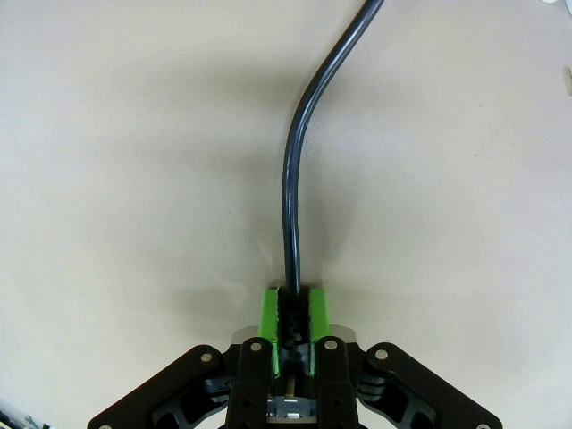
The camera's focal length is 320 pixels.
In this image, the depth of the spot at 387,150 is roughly 0.13 meters.
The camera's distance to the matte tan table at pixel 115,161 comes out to 0.14 meters.
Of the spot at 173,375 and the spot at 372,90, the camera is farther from the spot at 372,90.
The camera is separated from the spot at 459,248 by 0.15 meters.
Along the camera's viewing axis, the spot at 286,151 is 0.13 meters out.
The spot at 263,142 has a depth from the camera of 0.13 meters.
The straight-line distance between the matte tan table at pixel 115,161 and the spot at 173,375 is 0.10 meters.
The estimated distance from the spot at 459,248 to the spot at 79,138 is 0.20 meters.
